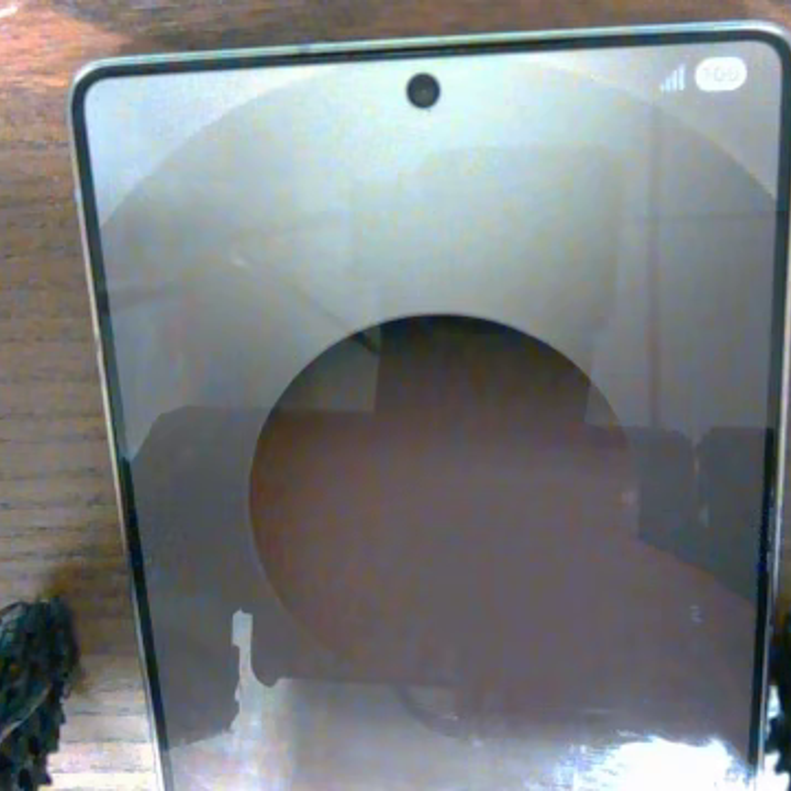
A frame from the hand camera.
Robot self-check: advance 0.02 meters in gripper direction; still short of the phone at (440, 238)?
no
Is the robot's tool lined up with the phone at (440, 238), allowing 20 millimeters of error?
no
